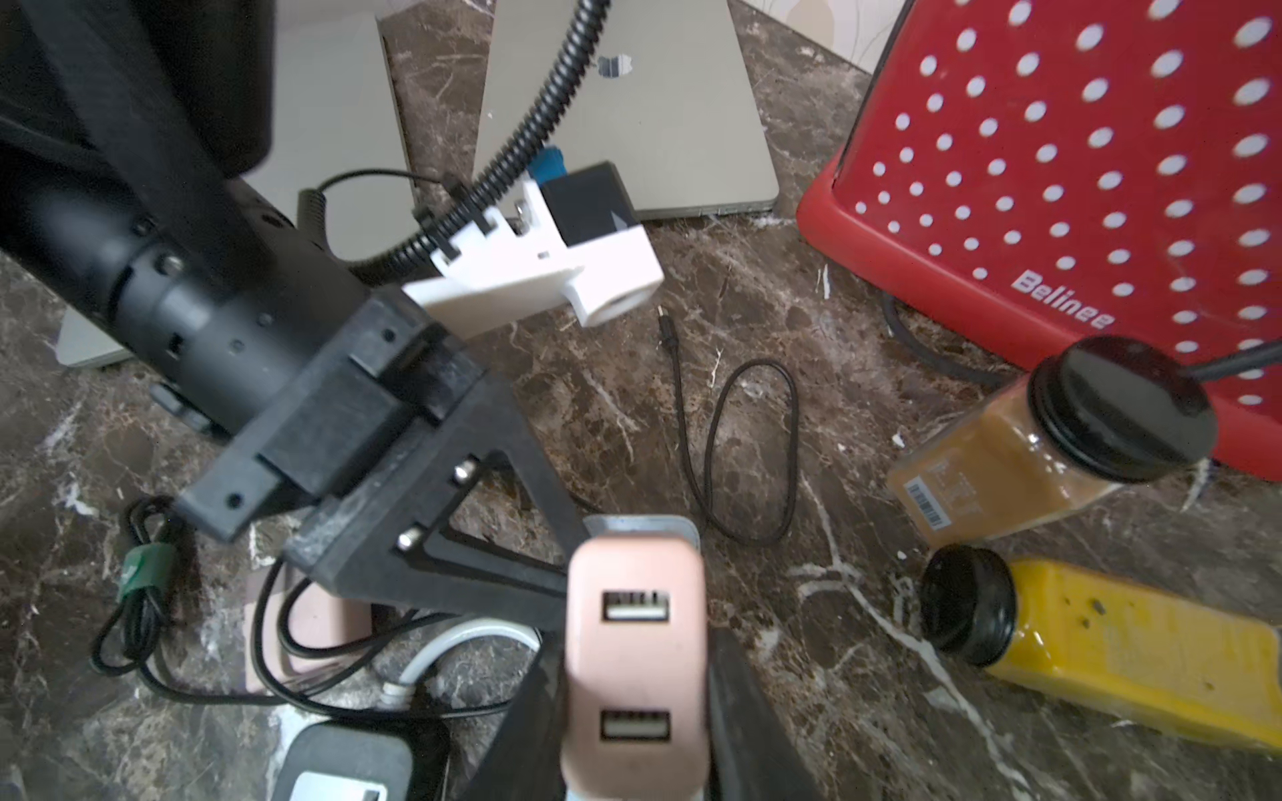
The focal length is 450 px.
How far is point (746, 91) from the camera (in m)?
0.351
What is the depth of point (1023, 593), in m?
0.172
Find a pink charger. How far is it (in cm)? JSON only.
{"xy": [634, 746], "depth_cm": 7.6}
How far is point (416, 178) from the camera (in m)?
0.330
